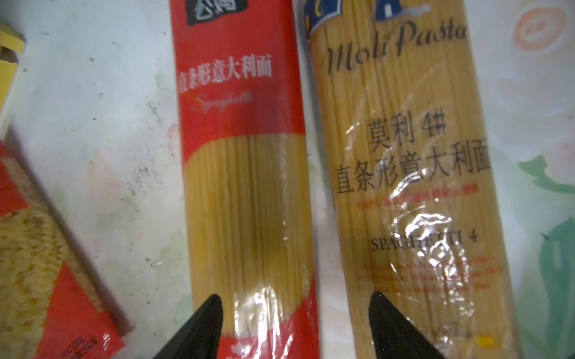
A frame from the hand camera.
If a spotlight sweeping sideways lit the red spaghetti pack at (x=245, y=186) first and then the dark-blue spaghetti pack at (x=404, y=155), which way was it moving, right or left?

right

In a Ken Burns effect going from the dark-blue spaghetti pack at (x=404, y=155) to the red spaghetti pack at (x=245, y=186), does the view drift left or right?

left

